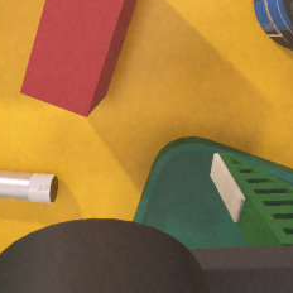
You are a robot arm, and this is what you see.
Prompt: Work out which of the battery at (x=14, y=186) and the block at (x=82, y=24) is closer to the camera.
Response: block

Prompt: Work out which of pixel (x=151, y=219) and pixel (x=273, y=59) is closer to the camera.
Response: pixel (x=273, y=59)

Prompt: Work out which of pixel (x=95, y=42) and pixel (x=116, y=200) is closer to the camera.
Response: pixel (x=95, y=42)

